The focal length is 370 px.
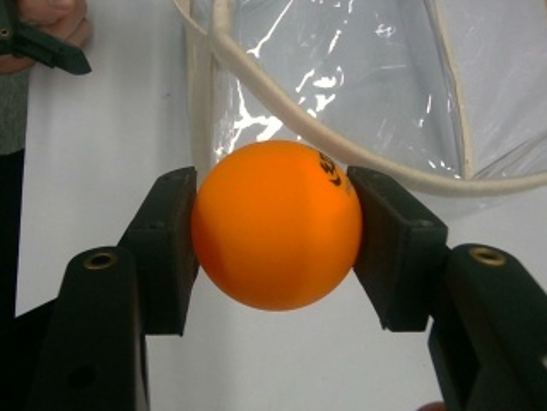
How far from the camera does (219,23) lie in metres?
0.109

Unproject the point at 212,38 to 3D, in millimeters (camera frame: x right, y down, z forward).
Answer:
(-19, -51, 111)

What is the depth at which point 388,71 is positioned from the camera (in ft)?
1.160

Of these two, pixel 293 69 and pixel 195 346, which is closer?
pixel 195 346

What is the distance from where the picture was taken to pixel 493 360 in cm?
5.5

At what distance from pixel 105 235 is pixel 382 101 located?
273 millimetres

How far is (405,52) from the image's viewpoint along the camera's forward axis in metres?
0.358

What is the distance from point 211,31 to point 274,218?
0.066 meters

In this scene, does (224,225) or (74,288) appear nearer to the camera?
(74,288)

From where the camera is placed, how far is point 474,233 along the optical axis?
1.055 ft

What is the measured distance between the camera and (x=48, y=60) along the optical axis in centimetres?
22.3

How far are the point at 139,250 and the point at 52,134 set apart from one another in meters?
0.317

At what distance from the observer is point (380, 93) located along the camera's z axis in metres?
0.348

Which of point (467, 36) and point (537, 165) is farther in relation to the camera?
point (467, 36)

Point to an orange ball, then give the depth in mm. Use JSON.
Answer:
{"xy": [276, 225], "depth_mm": 81}

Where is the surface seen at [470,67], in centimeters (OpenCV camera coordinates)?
(18.2, -12.7, 35.6)

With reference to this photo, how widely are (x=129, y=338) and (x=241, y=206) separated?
1.54 inches

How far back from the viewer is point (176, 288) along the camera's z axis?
78mm
